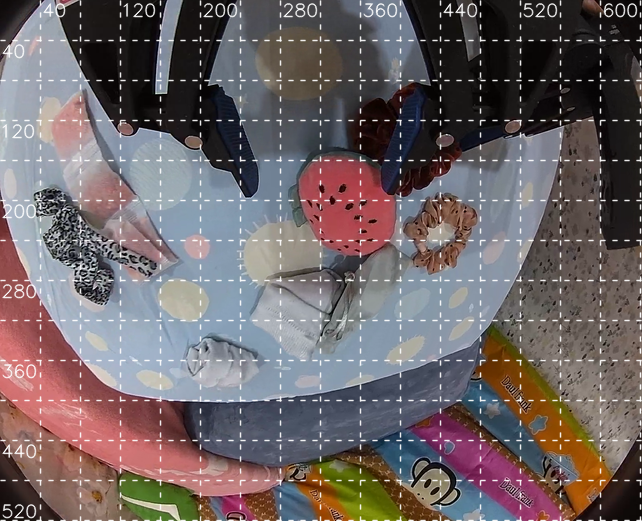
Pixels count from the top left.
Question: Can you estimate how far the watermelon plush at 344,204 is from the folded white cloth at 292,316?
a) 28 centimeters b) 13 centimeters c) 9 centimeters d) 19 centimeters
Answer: c

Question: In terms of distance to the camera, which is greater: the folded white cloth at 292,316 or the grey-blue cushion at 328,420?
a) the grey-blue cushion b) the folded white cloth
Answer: a

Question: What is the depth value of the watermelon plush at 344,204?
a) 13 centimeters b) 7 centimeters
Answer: a

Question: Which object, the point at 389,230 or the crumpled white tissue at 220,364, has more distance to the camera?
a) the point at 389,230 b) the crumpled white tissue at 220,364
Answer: b

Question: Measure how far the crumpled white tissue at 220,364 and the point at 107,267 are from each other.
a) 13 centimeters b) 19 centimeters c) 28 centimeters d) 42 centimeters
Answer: a

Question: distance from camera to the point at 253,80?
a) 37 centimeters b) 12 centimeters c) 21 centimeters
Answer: b

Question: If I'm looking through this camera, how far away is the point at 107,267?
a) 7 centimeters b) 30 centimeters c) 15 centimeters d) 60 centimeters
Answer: c

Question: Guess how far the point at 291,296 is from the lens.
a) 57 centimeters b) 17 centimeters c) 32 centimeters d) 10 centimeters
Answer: b

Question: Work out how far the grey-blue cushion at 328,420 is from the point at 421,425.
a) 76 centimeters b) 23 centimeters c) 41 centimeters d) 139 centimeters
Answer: c

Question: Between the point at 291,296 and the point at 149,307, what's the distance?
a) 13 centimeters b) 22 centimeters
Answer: a

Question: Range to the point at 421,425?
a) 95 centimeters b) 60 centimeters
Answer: b

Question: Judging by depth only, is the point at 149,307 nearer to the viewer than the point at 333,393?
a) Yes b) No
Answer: a

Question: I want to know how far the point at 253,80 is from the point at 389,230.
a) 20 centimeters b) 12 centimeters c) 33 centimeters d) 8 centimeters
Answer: b

